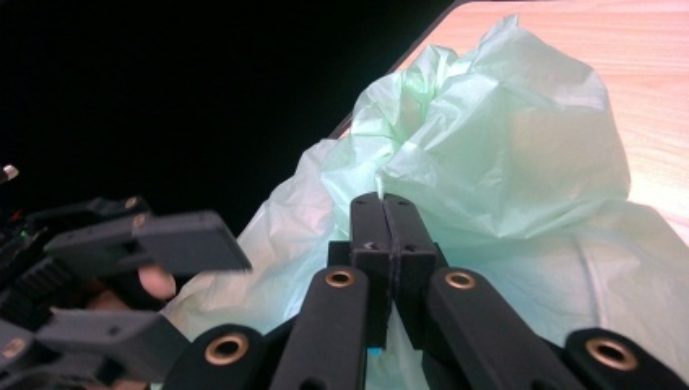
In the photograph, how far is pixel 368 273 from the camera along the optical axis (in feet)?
0.263

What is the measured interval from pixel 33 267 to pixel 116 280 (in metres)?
0.032

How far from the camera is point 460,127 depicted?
0.130 m

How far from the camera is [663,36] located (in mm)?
318

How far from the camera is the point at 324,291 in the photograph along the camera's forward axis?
6.7cm

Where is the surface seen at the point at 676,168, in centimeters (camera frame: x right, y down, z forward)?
(23.8, -1.9, 25.1)

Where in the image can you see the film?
[502, 153]

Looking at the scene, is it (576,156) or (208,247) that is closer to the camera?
(208,247)

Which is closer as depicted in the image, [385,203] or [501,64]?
[385,203]

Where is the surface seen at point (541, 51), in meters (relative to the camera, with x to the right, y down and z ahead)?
(0.080, -0.058, 0.141)

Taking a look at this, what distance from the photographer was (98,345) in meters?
0.086

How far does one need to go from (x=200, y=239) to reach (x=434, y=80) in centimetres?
12.4

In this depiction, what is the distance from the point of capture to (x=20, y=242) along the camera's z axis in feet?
0.487

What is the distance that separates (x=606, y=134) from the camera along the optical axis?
0.137 m

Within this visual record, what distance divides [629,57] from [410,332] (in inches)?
14.98

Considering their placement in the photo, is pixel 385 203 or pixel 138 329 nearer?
pixel 138 329

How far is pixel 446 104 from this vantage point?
0.148 metres

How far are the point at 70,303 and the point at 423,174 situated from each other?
0.165m
